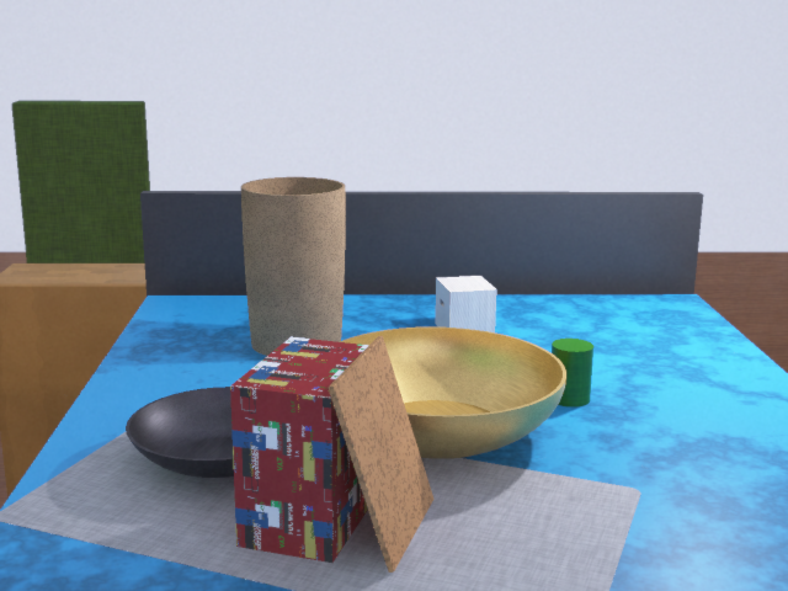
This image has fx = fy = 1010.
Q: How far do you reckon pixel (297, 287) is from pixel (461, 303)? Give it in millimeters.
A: 211
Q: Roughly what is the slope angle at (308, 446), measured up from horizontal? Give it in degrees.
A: 90
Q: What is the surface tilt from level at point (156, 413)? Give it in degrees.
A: 57
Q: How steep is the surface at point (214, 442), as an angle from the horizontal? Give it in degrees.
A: 0
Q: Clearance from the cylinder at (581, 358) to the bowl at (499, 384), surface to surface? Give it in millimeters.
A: 22
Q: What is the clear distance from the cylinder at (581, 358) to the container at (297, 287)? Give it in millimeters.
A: 268
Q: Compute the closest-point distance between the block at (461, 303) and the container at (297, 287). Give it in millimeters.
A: 127
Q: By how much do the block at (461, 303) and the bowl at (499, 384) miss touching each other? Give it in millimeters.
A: 150
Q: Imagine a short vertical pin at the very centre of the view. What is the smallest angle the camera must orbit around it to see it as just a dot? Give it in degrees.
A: 74
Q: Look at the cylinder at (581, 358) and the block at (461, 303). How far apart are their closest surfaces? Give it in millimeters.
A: 188
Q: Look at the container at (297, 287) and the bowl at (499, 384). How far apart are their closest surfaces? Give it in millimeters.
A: 120
